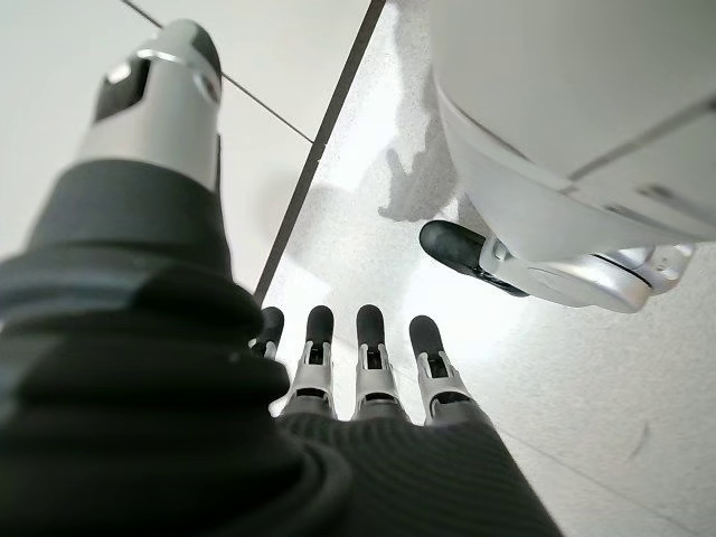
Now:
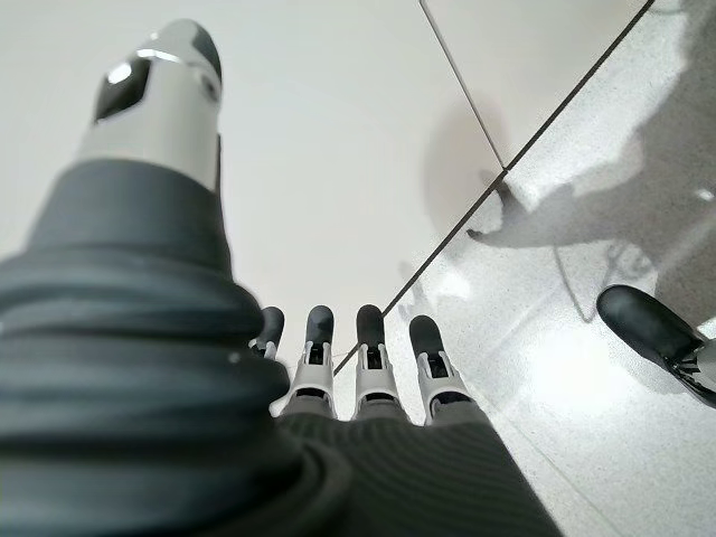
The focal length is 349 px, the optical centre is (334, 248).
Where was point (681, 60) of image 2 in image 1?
[427, 23]
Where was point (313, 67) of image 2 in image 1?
out of view
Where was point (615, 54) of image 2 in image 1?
[378, 26]
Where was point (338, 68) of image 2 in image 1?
[30, 59]
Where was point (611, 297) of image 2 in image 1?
[427, 233]
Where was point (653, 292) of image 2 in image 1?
[455, 220]
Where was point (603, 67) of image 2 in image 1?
[372, 39]
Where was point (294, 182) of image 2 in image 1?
[36, 198]
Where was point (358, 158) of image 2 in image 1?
hidden
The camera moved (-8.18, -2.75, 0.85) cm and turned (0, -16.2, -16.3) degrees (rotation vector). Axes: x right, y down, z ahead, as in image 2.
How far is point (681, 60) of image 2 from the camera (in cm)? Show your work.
Match in image 1: (427, 23)
Lens distortion: too large to triangulate
Estimated depth ≈ 51.7 cm
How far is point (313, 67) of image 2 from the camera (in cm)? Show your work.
Match in image 1: out of view, so can't triangulate
Estimated depth ≈ 24.1 cm
